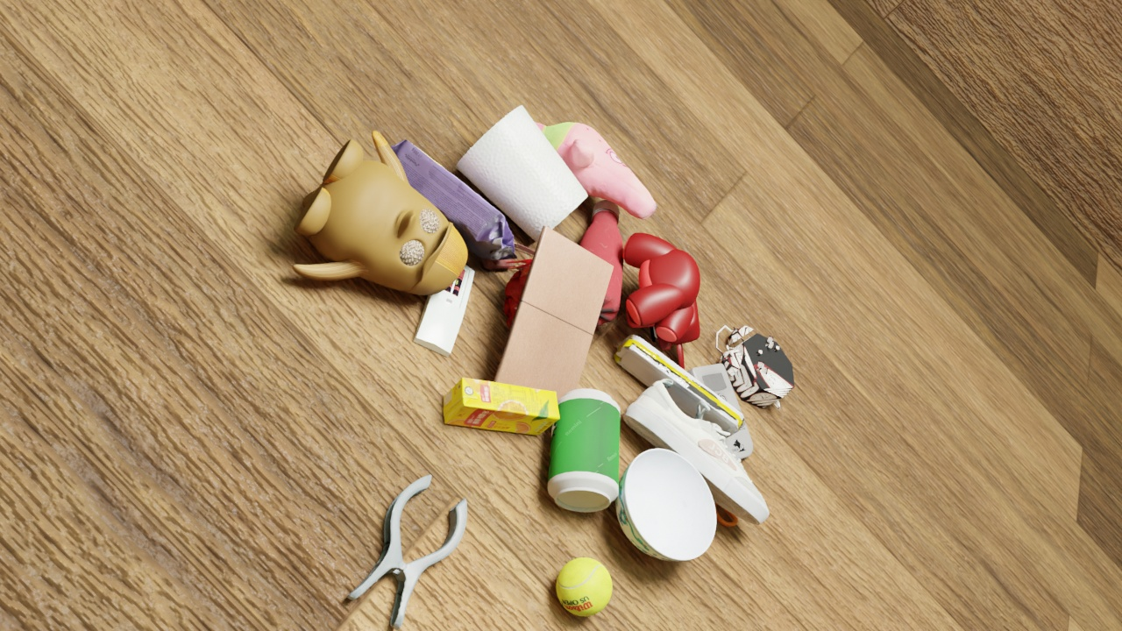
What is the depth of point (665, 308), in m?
1.145
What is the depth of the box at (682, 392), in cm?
116.7
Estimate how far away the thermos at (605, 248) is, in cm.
122.4
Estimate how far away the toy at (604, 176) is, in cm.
125.3
